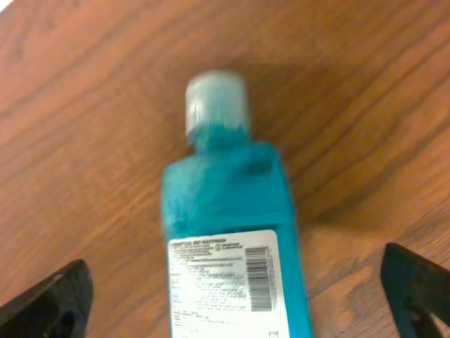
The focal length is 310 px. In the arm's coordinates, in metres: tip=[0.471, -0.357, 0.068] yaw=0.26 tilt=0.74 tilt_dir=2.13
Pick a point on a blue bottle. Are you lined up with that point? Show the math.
Blue bottle: pixel (236, 284)
Going straight down, the gripper lands at: (249, 272)
Error right in the picture ≈ -0.005 m
Error up in the picture ≈ -0.005 m
Picture right, in the arm's axes = (cos(yaw), sin(yaw)) = (cos(0.26), sin(0.26)) = (0.966, 0.257)
Picture up, in the arm's axes = (-sin(yaw), cos(yaw)) = (-0.257, 0.966)
Move = error right * picture right + error up * picture up = -0.005 * (0.966, 0.257) + (-0.005) * (-0.257, 0.966) = (-0.004, -0.006) m
New position = tip + move = (0.471, -0.357) + (-0.004, -0.006) = (0.467, -0.363) m
Distance to move = sqrt((-0.004)^2 + (-0.006)^2) = 0.007 m
Lined up (within 0.02 m)? 0.007 < 0.02, so yes
